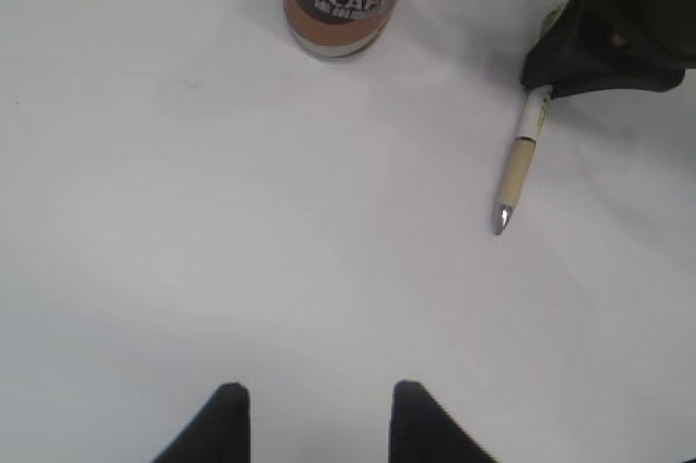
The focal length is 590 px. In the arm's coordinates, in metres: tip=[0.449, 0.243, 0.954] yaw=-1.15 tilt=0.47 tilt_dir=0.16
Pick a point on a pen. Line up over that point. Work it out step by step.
Pen: at (519, 163)
Going straight down, the gripper lands at: (269, 362)
Gap right in the picture ≈ 0.134 m
Gap up in the picture ≈ 0.108 m
Picture right, in the arm's axes = (cos(yaw), sin(yaw)) = (cos(-1.15), sin(-1.15)) = (0.408, -0.913)
Picture up, in the arm's axes = (-sin(yaw), cos(yaw)) = (0.913, 0.408)
Move = gap right × picture right + gap up × picture up = 0.134 × (0.408, -0.913) + 0.108 × (0.913, 0.408) = (0.153, -0.078) m
New position = tip + move = (0.449, 0.243) + (0.153, -0.078) = (0.602, 0.165) m
Length of the move = √(0.153² + (-0.078)²) = 0.172 m
Lined up to begin with (within 0.02 m)? 0.172 ≥ 0.02, so no
